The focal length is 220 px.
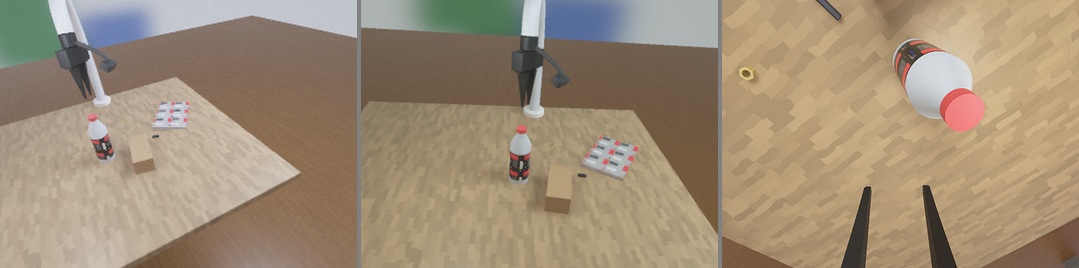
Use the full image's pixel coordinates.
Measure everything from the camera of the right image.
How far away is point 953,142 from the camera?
1.324 ft

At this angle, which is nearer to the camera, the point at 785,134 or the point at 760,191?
the point at 785,134

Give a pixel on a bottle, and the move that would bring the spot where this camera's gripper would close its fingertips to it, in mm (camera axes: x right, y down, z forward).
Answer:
[938,84], offset (33, -72, 46)

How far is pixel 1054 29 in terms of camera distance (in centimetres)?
32.6

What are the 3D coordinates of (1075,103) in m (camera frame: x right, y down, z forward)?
(0.324, -0.056, 0.399)

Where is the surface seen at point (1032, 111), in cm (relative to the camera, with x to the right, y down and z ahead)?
(24.3, -4.1, 39.4)

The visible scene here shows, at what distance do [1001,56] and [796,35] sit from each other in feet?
0.980

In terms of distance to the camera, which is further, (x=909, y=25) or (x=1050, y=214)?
(x=1050, y=214)

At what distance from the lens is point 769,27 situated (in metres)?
0.273

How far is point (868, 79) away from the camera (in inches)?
12.70

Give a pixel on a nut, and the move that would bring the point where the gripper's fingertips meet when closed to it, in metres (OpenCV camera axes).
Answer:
[745, 75], offset (-0.208, -0.111, 0.163)

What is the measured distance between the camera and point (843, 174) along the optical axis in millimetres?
402

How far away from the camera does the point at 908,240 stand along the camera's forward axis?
531 millimetres

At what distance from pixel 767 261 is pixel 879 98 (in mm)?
2055

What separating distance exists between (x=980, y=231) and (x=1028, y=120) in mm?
316

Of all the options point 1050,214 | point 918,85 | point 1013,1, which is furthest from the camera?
point 1050,214

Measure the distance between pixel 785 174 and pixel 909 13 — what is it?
33.4 centimetres

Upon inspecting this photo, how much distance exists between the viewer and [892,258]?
557 mm

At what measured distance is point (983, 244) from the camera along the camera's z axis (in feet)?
1.926
